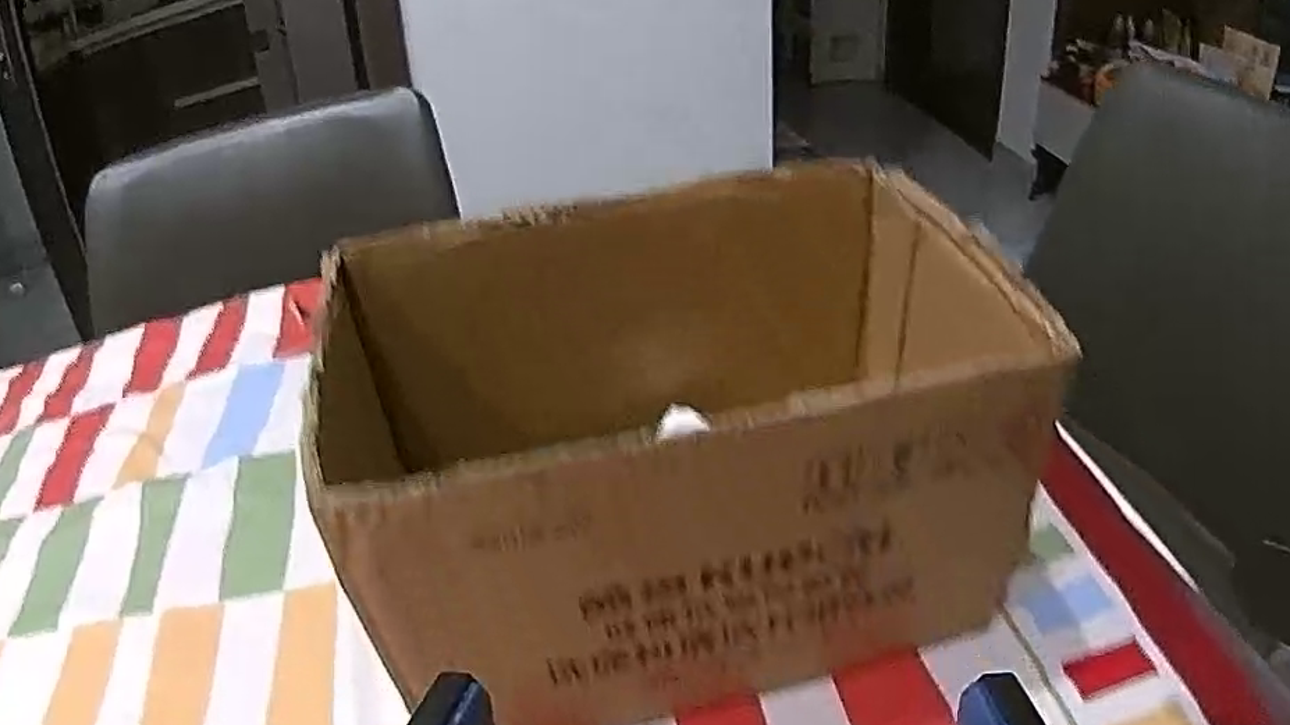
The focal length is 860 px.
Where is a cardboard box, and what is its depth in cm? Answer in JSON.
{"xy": [514, 529], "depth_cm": 22.5}
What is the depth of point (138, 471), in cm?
44.5
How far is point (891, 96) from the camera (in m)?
3.257
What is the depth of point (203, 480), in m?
0.436
